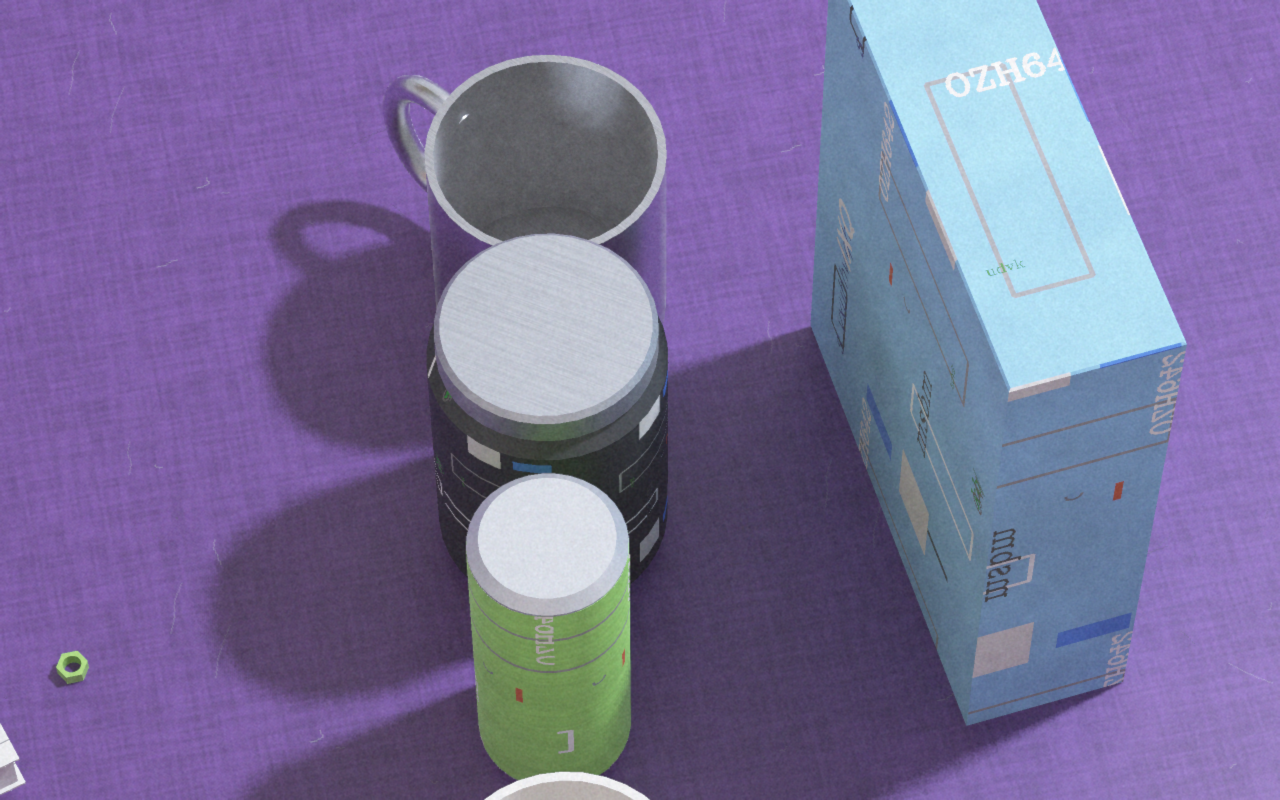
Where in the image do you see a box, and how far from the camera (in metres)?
[992, 340], 1.405 metres

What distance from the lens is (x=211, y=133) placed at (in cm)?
172.0

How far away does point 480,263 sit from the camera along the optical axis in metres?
1.533

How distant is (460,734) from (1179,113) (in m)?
0.375

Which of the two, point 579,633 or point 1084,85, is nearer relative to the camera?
point 579,633

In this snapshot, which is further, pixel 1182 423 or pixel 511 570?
pixel 1182 423

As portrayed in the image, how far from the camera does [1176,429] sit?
5.417ft

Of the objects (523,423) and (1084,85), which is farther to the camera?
(1084,85)

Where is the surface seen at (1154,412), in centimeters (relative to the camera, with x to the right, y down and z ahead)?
(16.2, 0.4, 143.6)

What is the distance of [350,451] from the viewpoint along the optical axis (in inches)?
64.86

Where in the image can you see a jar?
(550,384)

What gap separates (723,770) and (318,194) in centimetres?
28.4

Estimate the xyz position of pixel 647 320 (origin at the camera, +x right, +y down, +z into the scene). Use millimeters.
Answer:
(3, -27, 1521)

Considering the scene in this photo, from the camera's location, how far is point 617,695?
1.538m

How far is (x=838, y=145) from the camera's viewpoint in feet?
5.068

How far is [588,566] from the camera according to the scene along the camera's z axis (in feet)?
4.820

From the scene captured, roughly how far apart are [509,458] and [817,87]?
0.276m

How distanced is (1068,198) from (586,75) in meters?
0.249

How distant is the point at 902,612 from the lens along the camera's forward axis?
5.290 feet
